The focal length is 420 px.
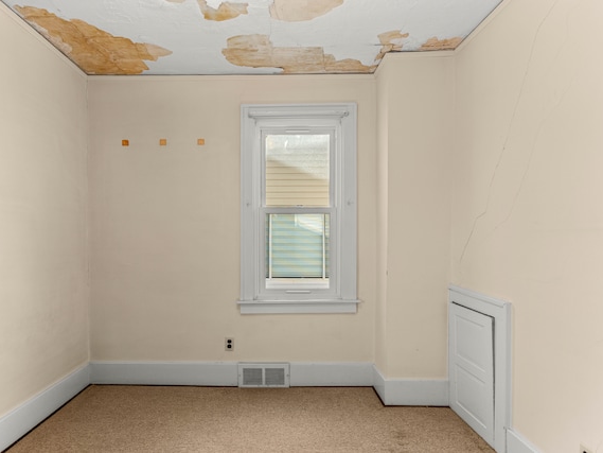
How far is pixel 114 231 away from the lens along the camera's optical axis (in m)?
3.45

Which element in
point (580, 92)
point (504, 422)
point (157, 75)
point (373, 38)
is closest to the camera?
point (580, 92)

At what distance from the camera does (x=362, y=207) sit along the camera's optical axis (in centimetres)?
348

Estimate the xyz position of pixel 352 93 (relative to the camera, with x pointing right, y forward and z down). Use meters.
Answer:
(0.41, 3.46, -1.08)

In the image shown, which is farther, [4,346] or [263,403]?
[263,403]

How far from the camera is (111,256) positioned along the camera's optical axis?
3457mm

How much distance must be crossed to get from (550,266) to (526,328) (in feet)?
1.27

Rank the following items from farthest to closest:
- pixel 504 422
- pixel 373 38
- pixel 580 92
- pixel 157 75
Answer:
pixel 157 75
pixel 373 38
pixel 504 422
pixel 580 92

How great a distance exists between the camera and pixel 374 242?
3.49 metres

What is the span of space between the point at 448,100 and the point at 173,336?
9.25ft

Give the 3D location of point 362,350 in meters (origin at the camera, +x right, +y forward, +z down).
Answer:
(0.50, 3.49, 1.02)

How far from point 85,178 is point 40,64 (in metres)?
0.94

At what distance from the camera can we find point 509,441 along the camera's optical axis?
235 centimetres

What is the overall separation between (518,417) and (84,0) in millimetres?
3250

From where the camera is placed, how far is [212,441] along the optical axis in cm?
255

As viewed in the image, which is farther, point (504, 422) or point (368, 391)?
point (368, 391)

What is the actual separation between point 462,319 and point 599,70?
172cm

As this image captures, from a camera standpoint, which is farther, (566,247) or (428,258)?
(428,258)

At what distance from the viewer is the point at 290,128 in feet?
11.6

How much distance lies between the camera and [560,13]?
1929 millimetres

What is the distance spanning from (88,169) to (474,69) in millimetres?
2984

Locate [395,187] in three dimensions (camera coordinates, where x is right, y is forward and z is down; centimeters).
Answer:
(69, 312, -29)

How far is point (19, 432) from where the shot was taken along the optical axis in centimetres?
251
